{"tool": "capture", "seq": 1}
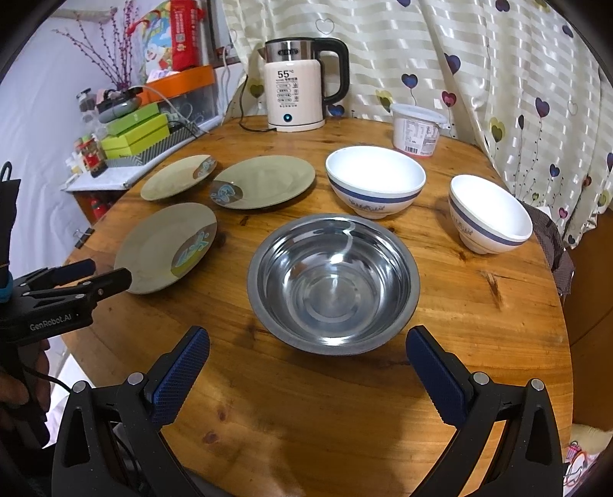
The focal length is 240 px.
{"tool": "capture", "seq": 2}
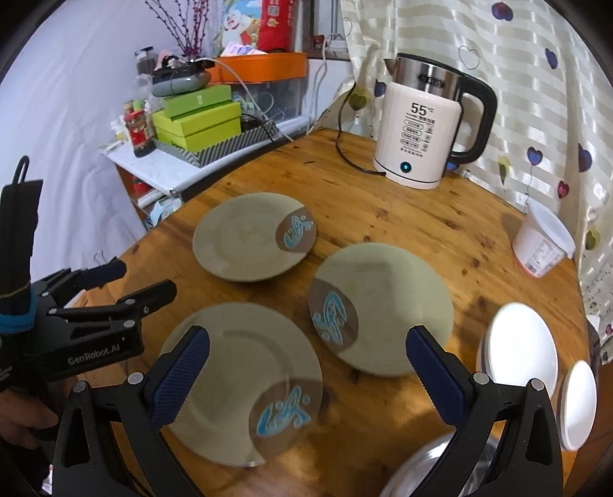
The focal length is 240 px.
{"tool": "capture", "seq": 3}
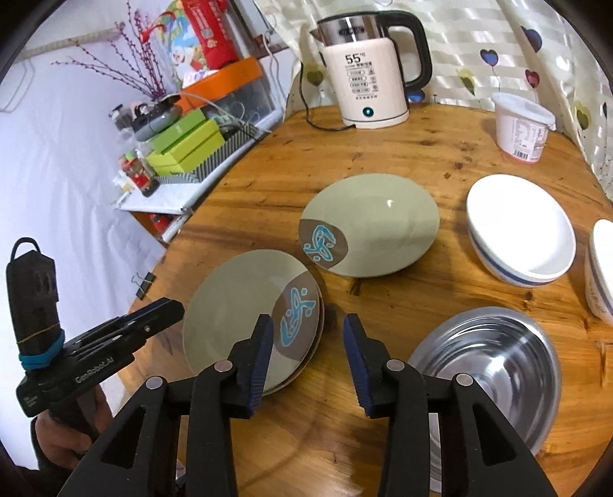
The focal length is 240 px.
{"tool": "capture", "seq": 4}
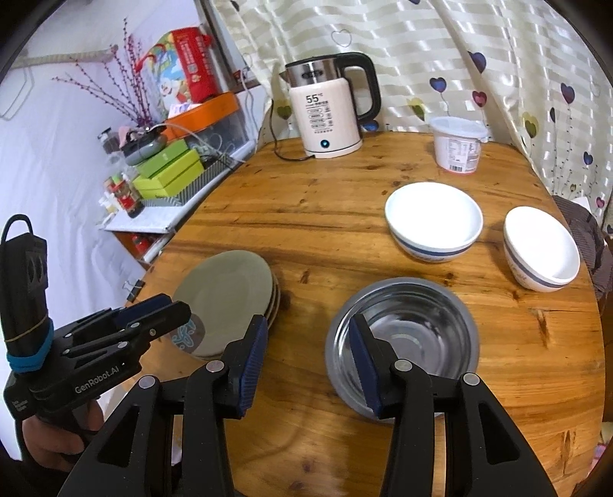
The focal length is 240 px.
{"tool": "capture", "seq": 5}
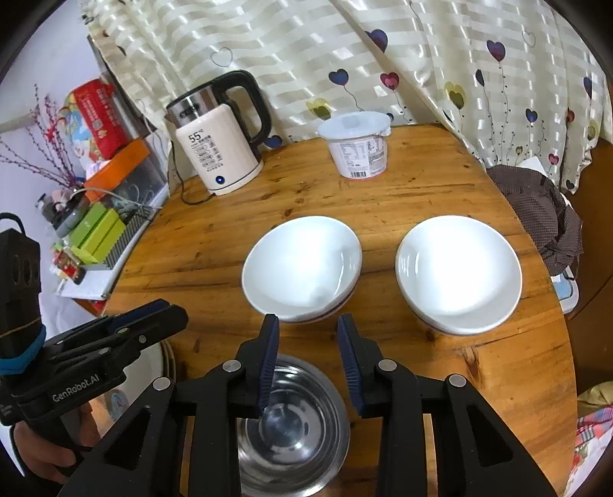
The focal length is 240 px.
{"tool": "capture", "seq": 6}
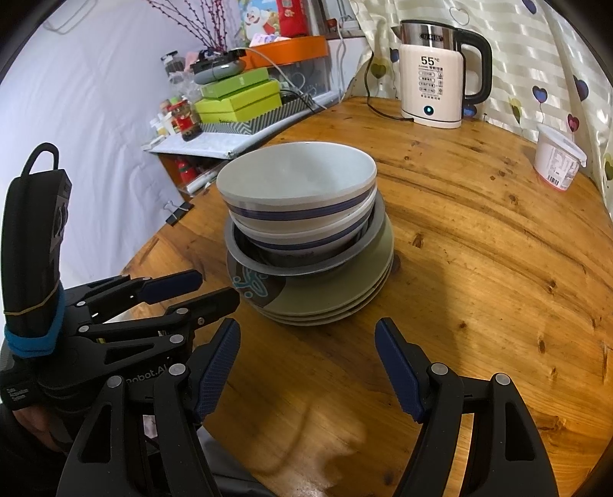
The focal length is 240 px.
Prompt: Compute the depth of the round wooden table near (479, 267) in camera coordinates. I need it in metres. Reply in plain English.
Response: The distance from the camera to the round wooden table near (479, 267) is 0.184 m.

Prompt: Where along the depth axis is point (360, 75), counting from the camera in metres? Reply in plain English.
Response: Measured from the camera, point (360, 75) is 0.471 m away.

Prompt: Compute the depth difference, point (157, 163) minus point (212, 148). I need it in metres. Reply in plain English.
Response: The depth of point (157, 163) minus the depth of point (212, 148) comes out to 0.390 m.

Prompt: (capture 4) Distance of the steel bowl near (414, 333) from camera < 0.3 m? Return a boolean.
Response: true

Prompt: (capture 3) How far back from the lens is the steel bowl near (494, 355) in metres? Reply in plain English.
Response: In camera coordinates, the steel bowl near (494, 355) has a depth of 0.124 m.

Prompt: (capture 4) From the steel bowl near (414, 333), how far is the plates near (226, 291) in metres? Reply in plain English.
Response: Going straight from the steel bowl near (414, 333) to the plates near (226, 291) covers 0.223 m.

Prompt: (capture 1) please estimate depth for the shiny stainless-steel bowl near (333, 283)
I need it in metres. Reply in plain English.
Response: The camera depth at the shiny stainless-steel bowl near (333, 283) is 0.209 m.

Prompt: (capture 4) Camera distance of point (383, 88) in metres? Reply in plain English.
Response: Seen from the camera, point (383, 88) lies at a depth of 0.453 m.

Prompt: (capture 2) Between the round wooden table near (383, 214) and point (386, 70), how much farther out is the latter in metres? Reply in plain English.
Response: Compared with the round wooden table near (383, 214), point (386, 70) is farther from the lens by 0.057 m.

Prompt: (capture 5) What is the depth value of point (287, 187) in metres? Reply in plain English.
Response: Point (287, 187) appears at a camera distance of 0.412 m.

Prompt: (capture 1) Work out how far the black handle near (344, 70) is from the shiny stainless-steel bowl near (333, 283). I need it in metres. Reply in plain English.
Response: The black handle near (344, 70) and the shiny stainless-steel bowl near (333, 283) sit about 0.496 m from each other.

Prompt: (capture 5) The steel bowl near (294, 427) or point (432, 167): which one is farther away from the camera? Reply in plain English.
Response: Of the steel bowl near (294, 427) and point (432, 167), the one farther from the camera is point (432, 167).

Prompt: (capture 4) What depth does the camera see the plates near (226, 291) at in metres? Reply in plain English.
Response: The estimated depth of the plates near (226, 291) from the camera is 0.285 m.

